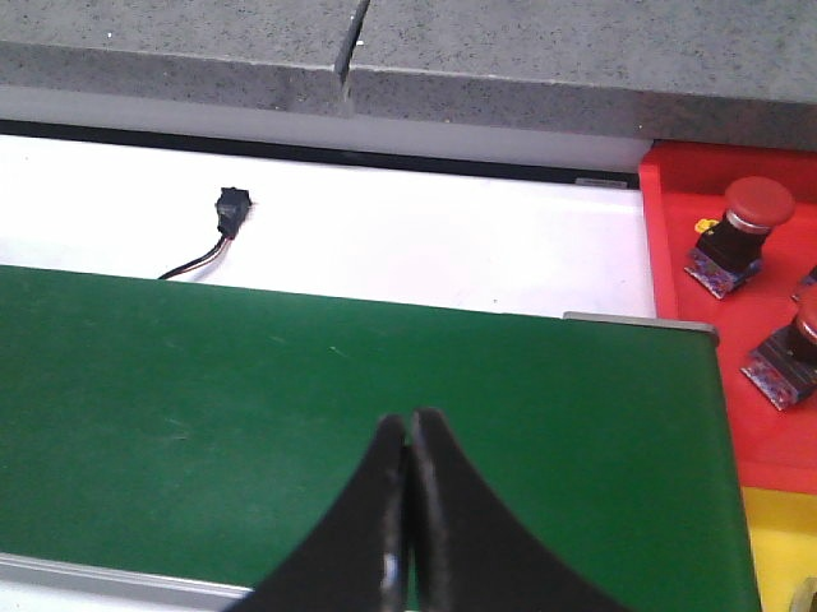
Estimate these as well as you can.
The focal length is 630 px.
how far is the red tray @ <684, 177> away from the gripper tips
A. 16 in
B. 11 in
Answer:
A. 16 in
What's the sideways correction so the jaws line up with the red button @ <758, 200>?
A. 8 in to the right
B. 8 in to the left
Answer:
A. 8 in to the right
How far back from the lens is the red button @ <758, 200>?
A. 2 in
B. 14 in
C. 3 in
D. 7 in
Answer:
B. 14 in
